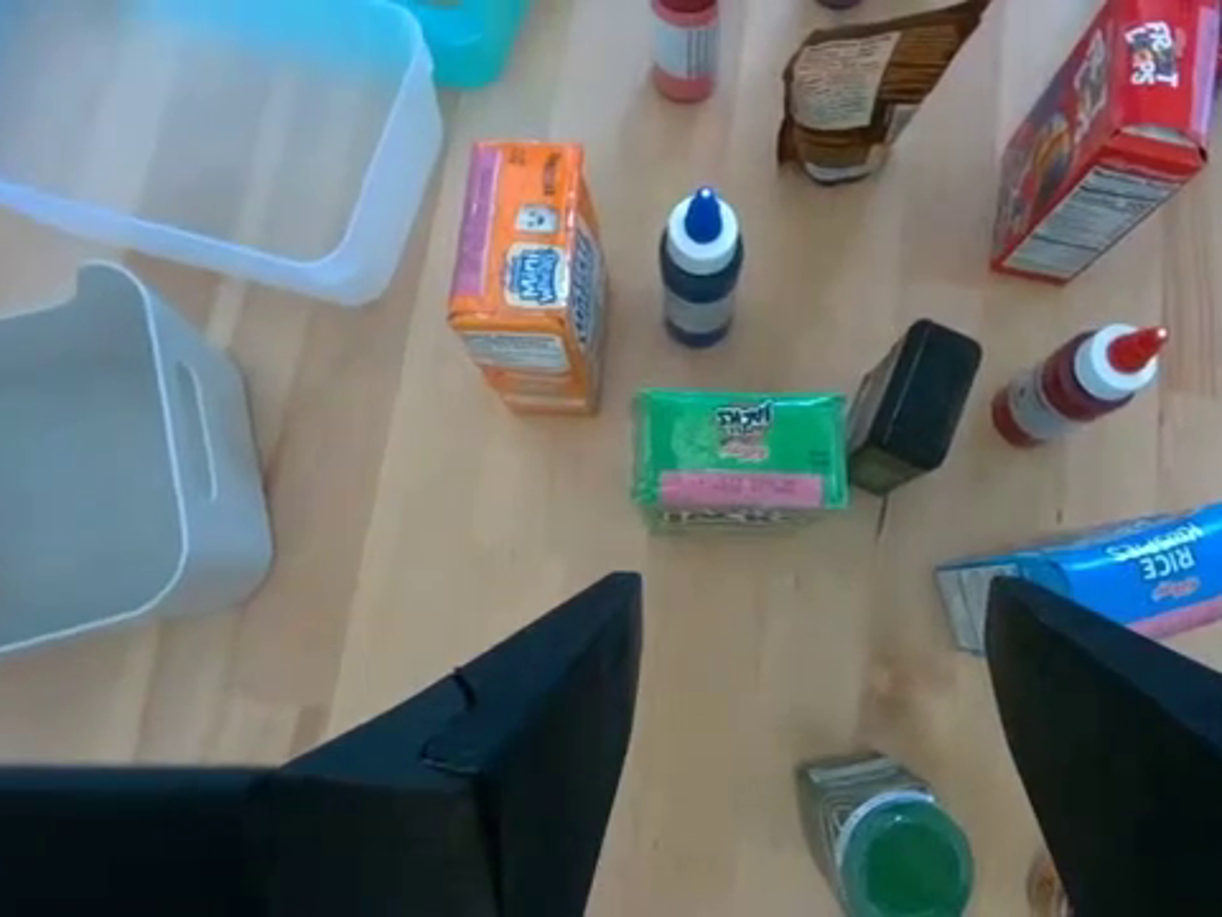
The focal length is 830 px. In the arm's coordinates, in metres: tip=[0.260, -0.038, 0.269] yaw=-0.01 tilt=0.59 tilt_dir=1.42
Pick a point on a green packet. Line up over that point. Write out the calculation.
Green packet: at (737, 449)
Spot straight below the gripper: (706, 646)
Offset right in the image ≈ 0.003 m
Offset up in the image ≈ 0.061 m
Image right, in the arm's axes = (cos(yaw), sin(yaw)) = (cos(-0.01), sin(-0.01)) = (1.000, -0.010)
Image up, in the arm's axes = (-sin(yaw), cos(yaw)) = (0.010, 1.000)
Move = offset right * image right + offset up * image up = 0.003 * (1.000, -0.010) + 0.061 * (0.010, 1.000) = (0.004, 0.061) m
Goal = tip + move = (0.260, -0.038) + (0.004, 0.061) = (0.264, 0.023) m
Distance to move = sqrt(0.004^2 + 0.061^2) = 0.061 m
Already lined up (within 0.02 m)? 0.061 >= 0.02, so no
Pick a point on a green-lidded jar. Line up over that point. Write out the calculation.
Green-lidded jar: at (884, 836)
Spot straight below the gripper: (706, 646)
Offset right in the image ≈ 0.054 m
Offset up in the image ≈ -0.063 m
Image right, in the arm's axes = (cos(yaw), sin(yaw)) = (cos(-0.01), sin(-0.01)) = (1.000, -0.010)
Image up, in the arm's axes = (-sin(yaw), cos(yaw)) = (0.010, 1.000)
Move = offset right * image right + offset up * image up = 0.054 * (1.000, -0.010) + (-0.063) * (0.010, 1.000) = (0.053, -0.064) m
Goal = tip + move = (0.260, -0.038) + (0.053, -0.064) = (0.313, -0.102) m
Distance to move = sqrt(0.053^2 + (-0.064)^2) = 0.083 m
Already lined up (within 0.02 m)? 0.083 >= 0.02, so no
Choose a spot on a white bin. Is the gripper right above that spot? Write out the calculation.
White bin: at (85, 457)
Spot straight below the gripper: (706, 646)
Offset right in the image ≈ -0.286 m
Offset up in the image ≈ 0.084 m
Image right, in the arm's axes = (cos(yaw), sin(yaw)) = (cos(-0.01), sin(-0.01)) = (1.000, -0.010)
Image up, in the arm's axes = (-sin(yaw), cos(yaw)) = (0.010, 1.000)
Move = offset right * image right + offset up * image up = -0.286 * (1.000, -0.010) + 0.084 * (0.010, 1.000) = (-0.285, 0.087) m
Goal = tip + move = (0.260, -0.038) + (-0.285, 0.087) = (-0.025, 0.049) m
Distance to move = sqrt((-0.285)^2 + 0.087^2) = 0.298 m
Lined up (within 0.02 m)? 0.298 >= 0.02, so no
